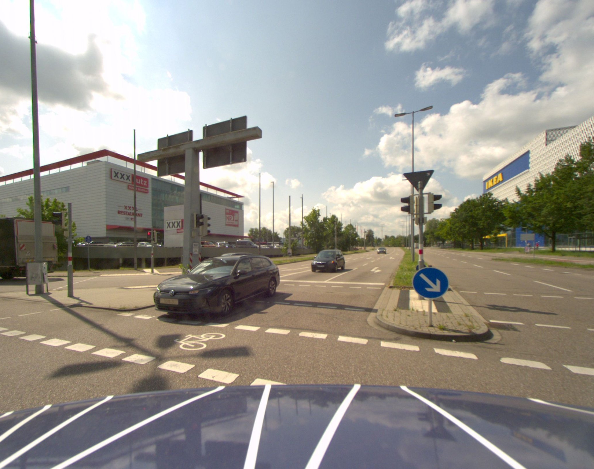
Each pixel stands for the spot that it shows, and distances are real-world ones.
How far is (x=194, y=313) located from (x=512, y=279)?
18799 mm

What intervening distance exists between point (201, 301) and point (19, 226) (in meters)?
16.1

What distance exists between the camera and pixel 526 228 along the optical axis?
53413 millimetres

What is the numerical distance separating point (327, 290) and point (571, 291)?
10.1m

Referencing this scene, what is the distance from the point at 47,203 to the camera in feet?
82.7

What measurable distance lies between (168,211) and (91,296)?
18.5 metres

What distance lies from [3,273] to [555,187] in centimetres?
6446

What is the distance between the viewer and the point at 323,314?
806 cm

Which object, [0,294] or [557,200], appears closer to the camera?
[0,294]

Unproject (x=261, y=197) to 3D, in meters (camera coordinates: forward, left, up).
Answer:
(34.68, 4.94, 4.76)

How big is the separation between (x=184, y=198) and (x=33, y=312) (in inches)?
238

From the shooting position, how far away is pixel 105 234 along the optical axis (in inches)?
2717

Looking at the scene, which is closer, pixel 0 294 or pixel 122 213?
pixel 0 294

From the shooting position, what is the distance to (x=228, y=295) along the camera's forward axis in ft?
21.4

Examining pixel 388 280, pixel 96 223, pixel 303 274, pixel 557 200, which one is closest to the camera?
pixel 388 280

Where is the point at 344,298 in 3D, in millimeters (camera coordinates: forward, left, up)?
(10662, -1829, -2576)

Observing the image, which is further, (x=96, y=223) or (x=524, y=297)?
(x=96, y=223)

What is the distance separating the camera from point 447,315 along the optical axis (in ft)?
16.3

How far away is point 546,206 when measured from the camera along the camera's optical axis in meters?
45.4

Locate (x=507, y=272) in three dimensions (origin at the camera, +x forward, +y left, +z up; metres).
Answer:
(22.17, -16.02, -3.02)

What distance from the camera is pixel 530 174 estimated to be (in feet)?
293

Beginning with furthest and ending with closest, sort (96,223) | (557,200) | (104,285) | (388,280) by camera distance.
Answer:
(96,223) → (557,200) → (388,280) → (104,285)

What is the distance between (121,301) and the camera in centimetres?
866
